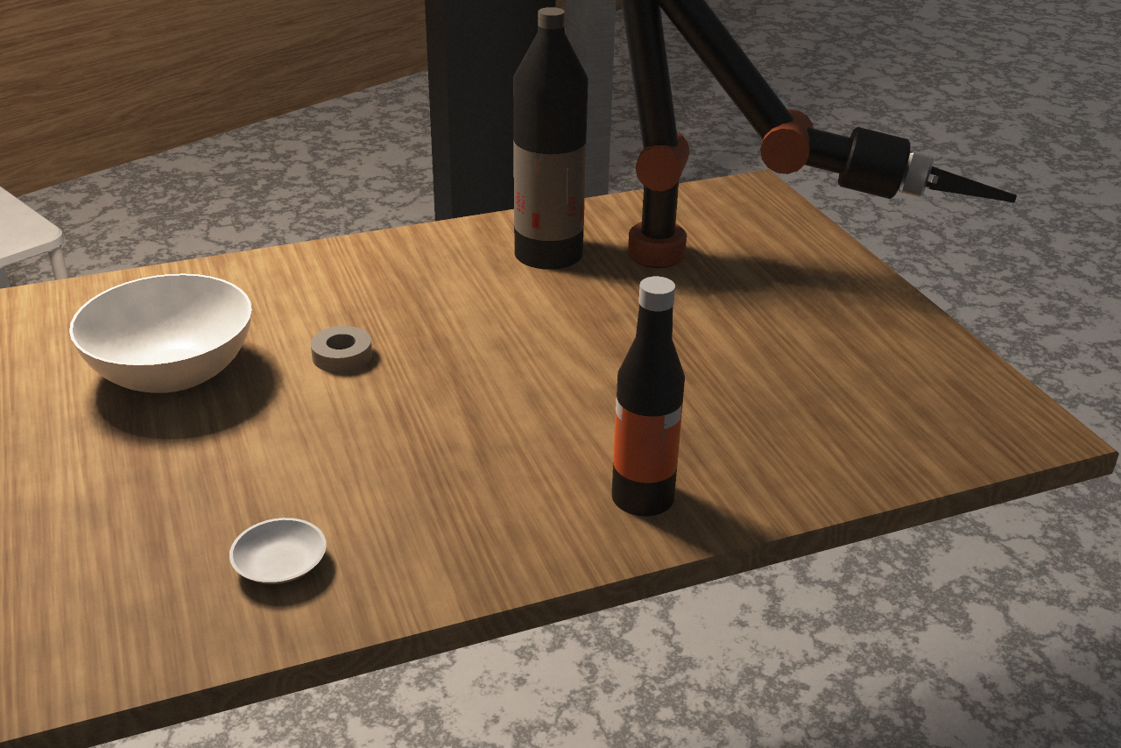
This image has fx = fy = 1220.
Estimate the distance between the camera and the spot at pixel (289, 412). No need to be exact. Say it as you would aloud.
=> Four feet
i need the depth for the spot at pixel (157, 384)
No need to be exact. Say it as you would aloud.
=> Four feet
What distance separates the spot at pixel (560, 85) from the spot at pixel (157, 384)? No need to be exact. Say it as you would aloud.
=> Two feet
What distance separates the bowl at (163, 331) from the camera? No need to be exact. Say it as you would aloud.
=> Four feet
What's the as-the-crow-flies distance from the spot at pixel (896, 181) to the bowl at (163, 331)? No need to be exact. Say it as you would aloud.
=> Three feet
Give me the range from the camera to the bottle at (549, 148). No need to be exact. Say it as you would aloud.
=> Five feet
